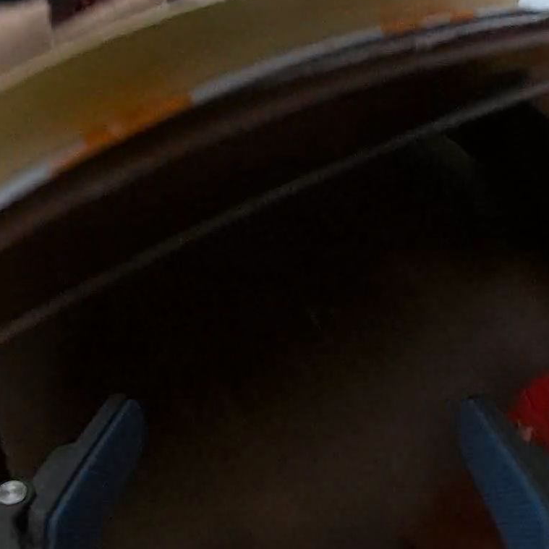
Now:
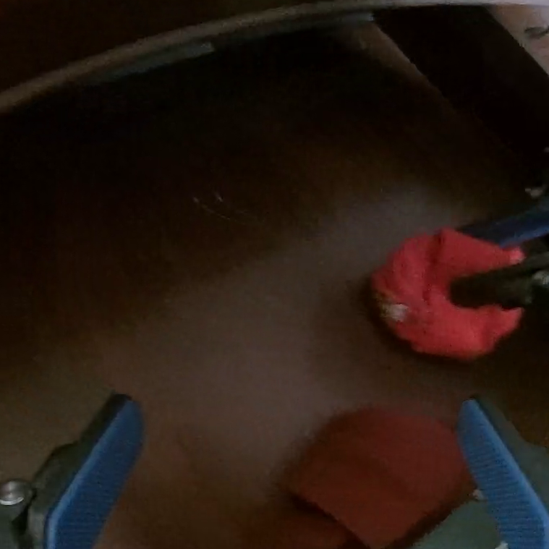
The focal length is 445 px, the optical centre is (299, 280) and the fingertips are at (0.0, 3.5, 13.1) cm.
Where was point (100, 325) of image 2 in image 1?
[238, 424]
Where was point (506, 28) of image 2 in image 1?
out of view
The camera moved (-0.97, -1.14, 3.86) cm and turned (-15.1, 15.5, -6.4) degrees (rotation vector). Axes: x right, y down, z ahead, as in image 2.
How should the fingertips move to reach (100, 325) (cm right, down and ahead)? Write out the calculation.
Match in image 1: (238, 424)
Lens distortion: too large to triangulate
Depth by eye: about 18.3 cm
Right of the camera: about -8.8 cm
Down from the camera: about 2.0 cm
From the fingertips = (right, down, depth) - fingertips = (-8.8, 2.0, 18.3) - (0.0, 3.5, 13.1) = (-8.8, -1.5, 5.2) cm
Between the fingers? no
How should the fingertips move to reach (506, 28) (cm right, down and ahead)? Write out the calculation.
Match in image 1: out of view, so can't triangulate
Depth by eye: about 22.8 cm
Right of the camera: about 13.3 cm
Down from the camera: about -16.2 cm
From the fingertips = (right, down, depth) - fingertips = (13.3, -16.2, 22.8) - (0.0, 3.5, 13.1) = (13.3, -19.7, 9.7) cm
Between the fingers? no
